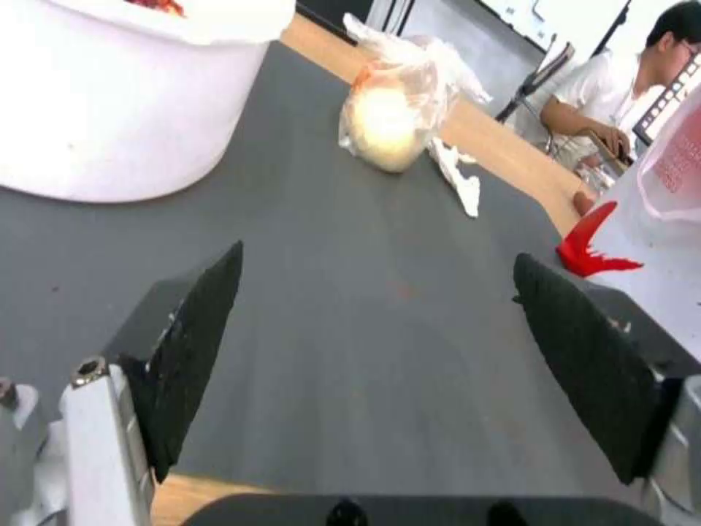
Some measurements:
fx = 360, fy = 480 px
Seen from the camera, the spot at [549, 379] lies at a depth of 0.31 metres.
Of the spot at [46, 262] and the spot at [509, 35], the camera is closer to the spot at [46, 262].
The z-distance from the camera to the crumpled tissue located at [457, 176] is 0.42 metres.
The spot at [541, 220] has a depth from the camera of 0.54 metres.
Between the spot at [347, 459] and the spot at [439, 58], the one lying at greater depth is the spot at [439, 58].
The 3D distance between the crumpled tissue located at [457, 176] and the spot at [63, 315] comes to 0.38 metres.
